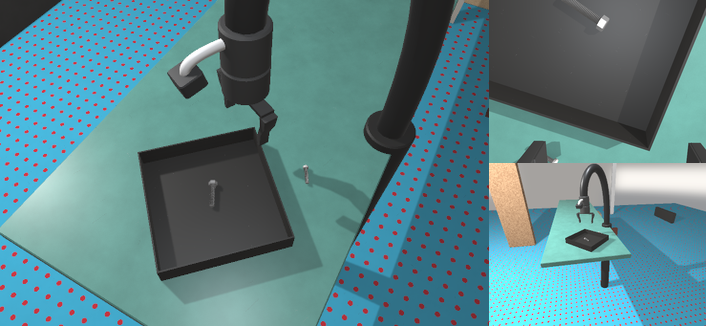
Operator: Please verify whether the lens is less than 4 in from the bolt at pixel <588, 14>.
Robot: Nope.
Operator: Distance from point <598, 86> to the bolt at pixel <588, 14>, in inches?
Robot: Approximately 2.8 in.
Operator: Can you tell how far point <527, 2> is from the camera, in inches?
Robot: Approximately 8.6 in.
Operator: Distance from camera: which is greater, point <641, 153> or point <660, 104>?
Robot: Point <641, 153>.
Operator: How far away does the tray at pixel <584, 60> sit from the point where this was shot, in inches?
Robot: Approximately 8.8 in.
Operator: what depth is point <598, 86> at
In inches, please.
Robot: Approximately 9.0 in.
